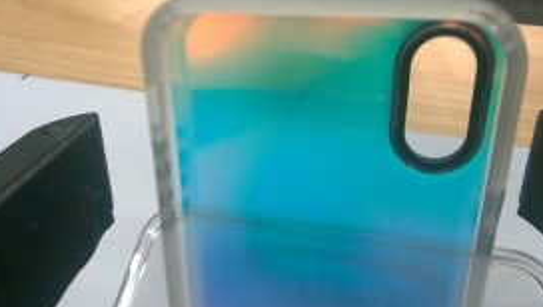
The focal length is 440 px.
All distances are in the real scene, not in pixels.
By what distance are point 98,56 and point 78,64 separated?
14mm

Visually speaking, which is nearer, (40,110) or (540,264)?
(540,264)

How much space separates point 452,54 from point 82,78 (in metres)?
0.229

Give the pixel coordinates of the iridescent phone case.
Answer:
[332,198]

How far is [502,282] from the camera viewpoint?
6.55 inches

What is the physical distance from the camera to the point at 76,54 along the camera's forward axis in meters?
0.293

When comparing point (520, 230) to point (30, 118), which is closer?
point (520, 230)

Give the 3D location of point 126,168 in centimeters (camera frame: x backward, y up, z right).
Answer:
(-21.4, -0.7, -7.0)

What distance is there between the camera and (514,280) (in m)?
0.166

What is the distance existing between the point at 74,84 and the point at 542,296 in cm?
24.8

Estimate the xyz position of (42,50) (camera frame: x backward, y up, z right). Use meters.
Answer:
(-0.300, 0.071, -0.157)

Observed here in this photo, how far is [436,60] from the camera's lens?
246 millimetres

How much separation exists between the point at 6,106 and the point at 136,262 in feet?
0.430

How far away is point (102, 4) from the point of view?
1.041ft

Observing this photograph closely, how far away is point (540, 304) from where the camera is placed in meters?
0.160

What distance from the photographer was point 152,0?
1.024ft

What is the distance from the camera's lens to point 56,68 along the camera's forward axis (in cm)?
28.9

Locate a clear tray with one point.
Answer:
(522, 282)
